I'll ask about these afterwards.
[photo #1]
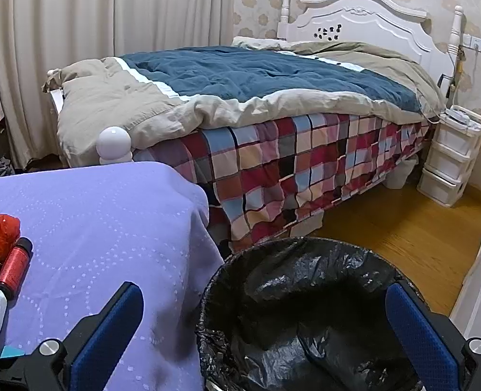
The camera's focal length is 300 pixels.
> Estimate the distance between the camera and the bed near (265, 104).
About 661 mm
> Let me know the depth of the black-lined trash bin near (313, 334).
About 383 mm
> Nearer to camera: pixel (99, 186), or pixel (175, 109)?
Pixel (99, 186)
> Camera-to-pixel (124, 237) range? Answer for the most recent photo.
About 280 mm
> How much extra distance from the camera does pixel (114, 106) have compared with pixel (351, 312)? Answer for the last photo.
About 200 mm
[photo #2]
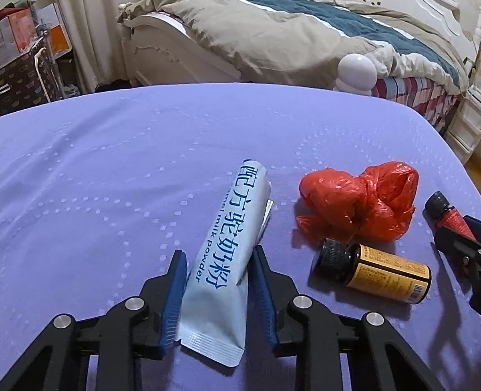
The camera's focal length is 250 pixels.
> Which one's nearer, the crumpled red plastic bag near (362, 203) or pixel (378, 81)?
The crumpled red plastic bag near (362, 203)
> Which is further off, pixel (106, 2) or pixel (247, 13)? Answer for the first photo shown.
Pixel (247, 13)
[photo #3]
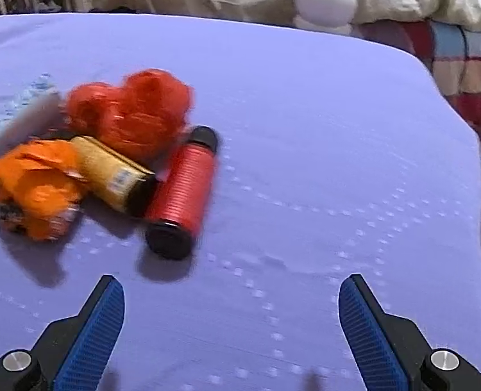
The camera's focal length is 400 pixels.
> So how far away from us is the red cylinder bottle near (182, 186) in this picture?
About 167 mm
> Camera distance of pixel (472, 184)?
About 210 mm
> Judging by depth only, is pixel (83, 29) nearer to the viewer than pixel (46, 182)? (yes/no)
No
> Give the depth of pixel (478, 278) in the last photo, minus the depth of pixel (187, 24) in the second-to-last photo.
-365 mm
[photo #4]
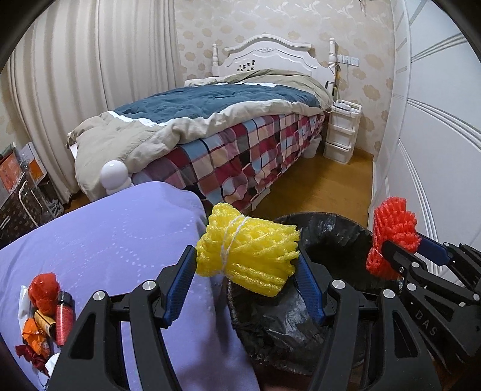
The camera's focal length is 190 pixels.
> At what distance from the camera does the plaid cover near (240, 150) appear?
About 627 mm
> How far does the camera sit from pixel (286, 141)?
About 920 mm
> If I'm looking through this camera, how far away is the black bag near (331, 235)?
About 301 mm
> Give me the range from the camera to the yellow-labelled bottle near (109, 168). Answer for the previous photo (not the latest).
About 171 mm
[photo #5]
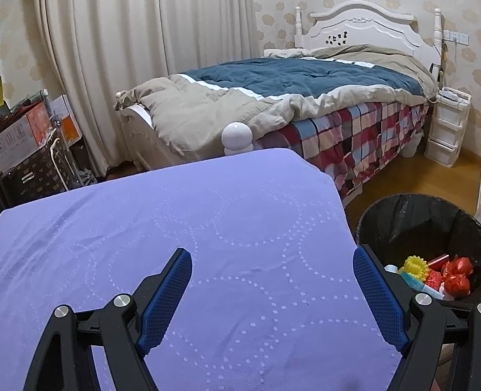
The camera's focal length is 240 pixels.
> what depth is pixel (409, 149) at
About 1396 mm
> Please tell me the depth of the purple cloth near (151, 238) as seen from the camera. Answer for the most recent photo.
About 281 mm
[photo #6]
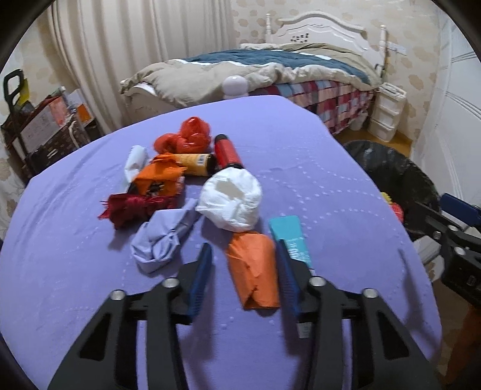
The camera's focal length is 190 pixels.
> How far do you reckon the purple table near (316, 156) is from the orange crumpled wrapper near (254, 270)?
About 150 mm
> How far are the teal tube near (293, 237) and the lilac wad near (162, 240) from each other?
About 94 mm
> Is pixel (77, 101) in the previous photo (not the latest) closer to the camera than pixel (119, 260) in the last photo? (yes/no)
No
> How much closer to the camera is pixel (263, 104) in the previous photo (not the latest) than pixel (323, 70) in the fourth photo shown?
831 mm
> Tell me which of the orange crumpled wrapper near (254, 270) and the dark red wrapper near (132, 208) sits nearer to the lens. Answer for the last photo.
The orange crumpled wrapper
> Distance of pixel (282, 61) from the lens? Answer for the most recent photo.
About 504 mm
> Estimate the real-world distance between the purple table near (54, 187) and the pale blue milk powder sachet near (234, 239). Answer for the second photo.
About 151 mm
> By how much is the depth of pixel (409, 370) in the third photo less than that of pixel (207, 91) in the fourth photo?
907 mm
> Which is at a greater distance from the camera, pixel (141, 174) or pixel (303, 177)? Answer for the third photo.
Pixel (303, 177)
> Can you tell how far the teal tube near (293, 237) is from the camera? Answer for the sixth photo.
About 128 mm
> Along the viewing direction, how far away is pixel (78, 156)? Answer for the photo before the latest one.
About 1518 mm
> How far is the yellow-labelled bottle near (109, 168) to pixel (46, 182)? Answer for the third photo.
About 30 mm
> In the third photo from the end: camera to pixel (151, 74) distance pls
About 1546 mm
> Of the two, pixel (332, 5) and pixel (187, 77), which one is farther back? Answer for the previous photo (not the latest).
Pixel (332, 5)
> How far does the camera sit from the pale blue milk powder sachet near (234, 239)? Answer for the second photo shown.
About 103 mm
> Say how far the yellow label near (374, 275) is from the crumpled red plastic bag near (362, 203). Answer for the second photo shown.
About 40 mm
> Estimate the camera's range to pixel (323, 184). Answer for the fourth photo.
About 1314 mm
